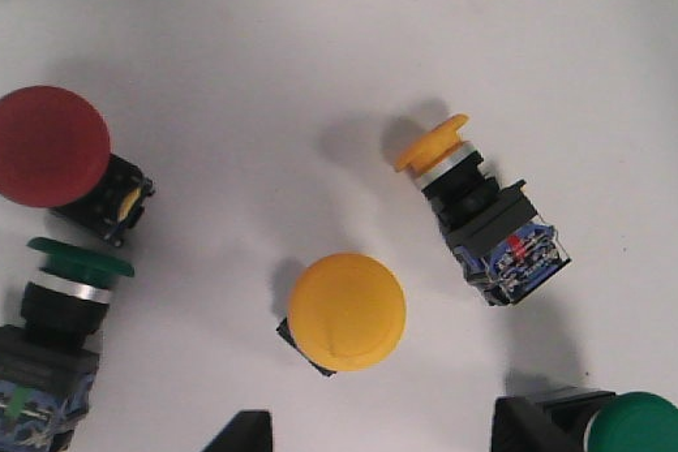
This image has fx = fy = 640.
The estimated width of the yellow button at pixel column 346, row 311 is 0.038 meters.
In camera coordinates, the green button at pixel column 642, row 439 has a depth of 0.231 meters.
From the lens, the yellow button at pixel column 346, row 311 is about 0.210 meters away.
